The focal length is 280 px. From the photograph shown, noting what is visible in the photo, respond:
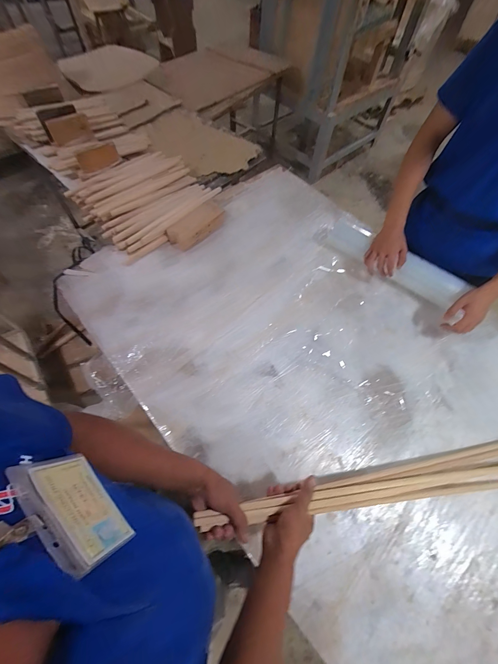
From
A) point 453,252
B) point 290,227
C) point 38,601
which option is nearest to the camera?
point 38,601

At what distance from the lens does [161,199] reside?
3.284 feet

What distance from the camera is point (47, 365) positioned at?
1.529m

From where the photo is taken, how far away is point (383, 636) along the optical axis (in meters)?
0.528

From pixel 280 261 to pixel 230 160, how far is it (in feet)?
2.332

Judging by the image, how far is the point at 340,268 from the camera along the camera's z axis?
0.960 meters

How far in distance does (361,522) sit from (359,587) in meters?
0.111

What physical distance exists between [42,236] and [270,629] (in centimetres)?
245.7

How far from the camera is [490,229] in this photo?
2.528 feet

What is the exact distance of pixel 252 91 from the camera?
183.3 cm

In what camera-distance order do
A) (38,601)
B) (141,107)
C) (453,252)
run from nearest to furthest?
(38,601)
(453,252)
(141,107)

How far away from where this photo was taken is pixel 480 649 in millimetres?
525

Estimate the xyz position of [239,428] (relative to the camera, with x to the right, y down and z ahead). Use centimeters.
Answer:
(-2.4, 23.9, 69.9)

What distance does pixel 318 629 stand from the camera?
0.535 meters

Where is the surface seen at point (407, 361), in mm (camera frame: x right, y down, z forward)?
(451, 84, 802)

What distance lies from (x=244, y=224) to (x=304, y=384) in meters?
0.644

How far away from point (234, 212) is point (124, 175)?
403mm

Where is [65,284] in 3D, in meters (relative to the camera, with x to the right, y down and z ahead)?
(-0.584, -0.150, 0.896)

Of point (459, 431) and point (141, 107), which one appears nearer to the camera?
point (459, 431)

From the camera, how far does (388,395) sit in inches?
29.31

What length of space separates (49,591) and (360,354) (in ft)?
2.571

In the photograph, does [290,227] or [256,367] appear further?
[290,227]

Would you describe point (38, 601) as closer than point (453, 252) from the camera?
Yes
